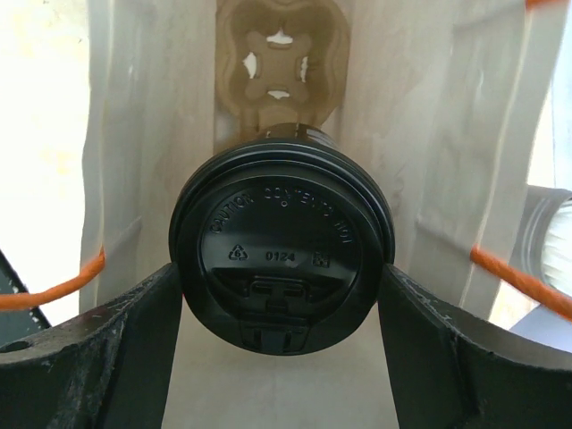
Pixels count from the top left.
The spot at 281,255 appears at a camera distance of 13.8 centimetres.
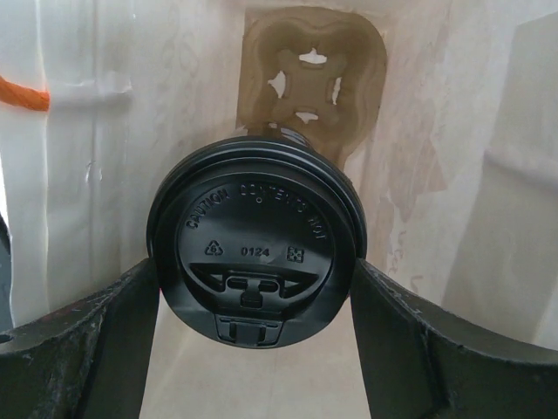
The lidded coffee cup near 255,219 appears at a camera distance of 13.4 centimetres.
